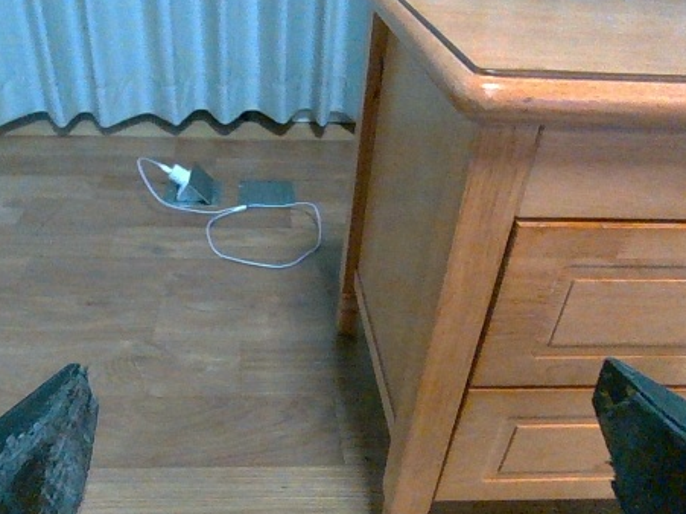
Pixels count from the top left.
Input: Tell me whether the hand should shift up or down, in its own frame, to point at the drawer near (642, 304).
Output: In the gripper frame, pointing straight at the drawer near (642, 304) requires the gripper to move down.
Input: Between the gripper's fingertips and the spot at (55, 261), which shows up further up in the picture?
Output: In the picture, the spot at (55, 261) appears further up.
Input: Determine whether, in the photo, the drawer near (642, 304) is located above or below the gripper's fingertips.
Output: In the photo, the drawer near (642, 304) is above the gripper's fingertips.
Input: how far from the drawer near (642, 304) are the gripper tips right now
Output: The gap from the gripper tips to the drawer near (642, 304) is around 16.4in.
